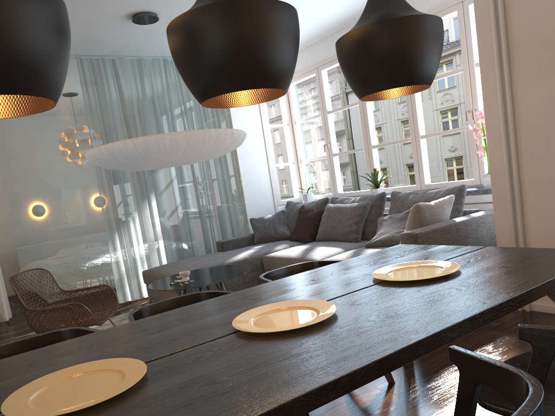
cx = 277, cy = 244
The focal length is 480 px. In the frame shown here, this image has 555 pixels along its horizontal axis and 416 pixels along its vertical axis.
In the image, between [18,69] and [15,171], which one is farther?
[15,171]

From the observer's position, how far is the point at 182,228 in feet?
19.0

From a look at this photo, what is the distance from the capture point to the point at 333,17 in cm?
515

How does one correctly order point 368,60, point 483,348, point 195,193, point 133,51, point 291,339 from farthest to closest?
point 195,193, point 133,51, point 483,348, point 368,60, point 291,339

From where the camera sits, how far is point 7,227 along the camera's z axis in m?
4.76

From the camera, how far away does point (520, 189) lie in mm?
3218

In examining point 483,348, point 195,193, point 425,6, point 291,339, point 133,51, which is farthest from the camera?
point 195,193

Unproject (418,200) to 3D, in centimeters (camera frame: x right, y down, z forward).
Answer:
(127, -39, 432)

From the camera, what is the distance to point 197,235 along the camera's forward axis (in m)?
5.89

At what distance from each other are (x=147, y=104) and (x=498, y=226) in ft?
13.2

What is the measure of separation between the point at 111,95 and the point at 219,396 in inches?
195

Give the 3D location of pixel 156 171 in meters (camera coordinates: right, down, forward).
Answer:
(-1.41, -0.85, 5.59)

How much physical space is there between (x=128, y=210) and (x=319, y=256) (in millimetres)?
2370

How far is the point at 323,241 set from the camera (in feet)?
17.0

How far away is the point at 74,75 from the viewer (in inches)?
200

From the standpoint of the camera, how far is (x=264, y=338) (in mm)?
1450

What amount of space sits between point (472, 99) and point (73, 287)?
441cm

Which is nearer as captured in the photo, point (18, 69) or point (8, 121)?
point (18, 69)

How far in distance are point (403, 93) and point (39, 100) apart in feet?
4.60

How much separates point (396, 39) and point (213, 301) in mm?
1238

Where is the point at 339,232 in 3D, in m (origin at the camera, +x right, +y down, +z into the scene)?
(0.63, -0.12, 4.92)

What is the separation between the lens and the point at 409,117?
500cm

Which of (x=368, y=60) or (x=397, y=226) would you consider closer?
(x=368, y=60)
